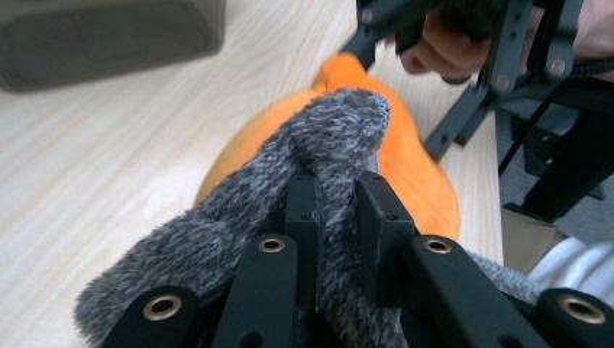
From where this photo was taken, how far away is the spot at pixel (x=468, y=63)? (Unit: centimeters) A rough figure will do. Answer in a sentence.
The distance from the camera to the spot at pixel (x=468, y=63) is 20 centimeters.

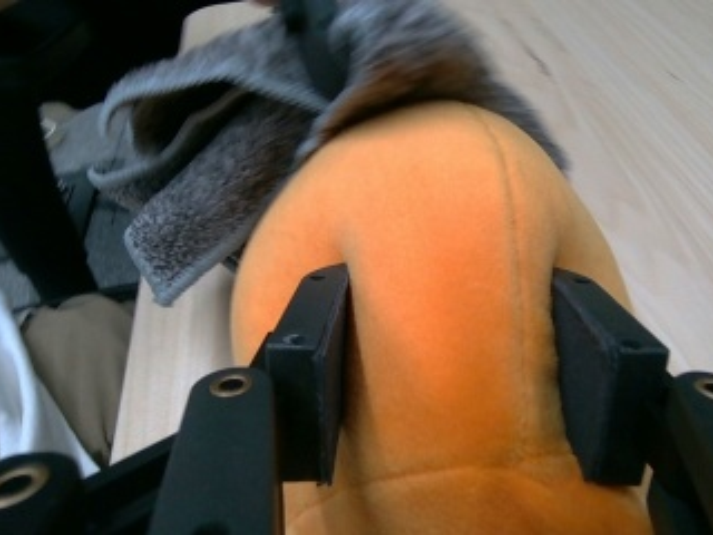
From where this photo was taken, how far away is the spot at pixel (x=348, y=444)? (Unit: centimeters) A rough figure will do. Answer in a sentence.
The distance from the camera to the spot at pixel (x=348, y=444) is 9 centimeters.

